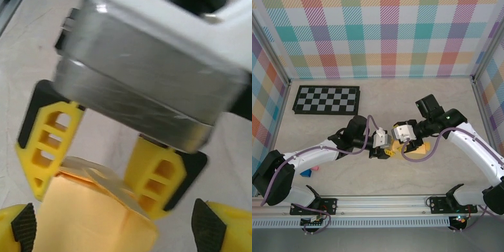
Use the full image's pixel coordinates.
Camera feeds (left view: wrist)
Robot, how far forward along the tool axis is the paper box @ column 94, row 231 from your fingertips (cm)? The paper box @ column 94, row 231: 1.3 centimeters.
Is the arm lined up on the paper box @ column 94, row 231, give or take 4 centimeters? Yes
